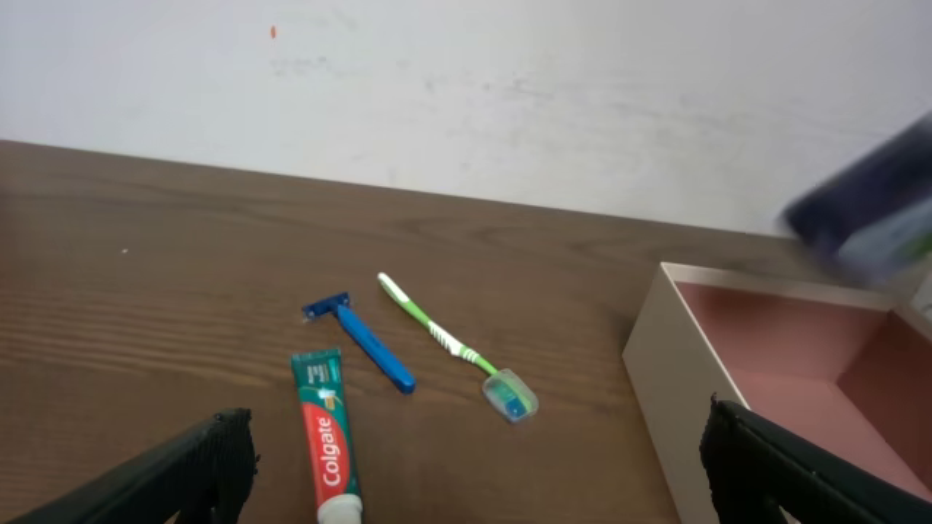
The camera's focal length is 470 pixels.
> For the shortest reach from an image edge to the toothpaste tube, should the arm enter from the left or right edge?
left
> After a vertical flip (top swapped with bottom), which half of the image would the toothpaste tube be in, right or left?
left
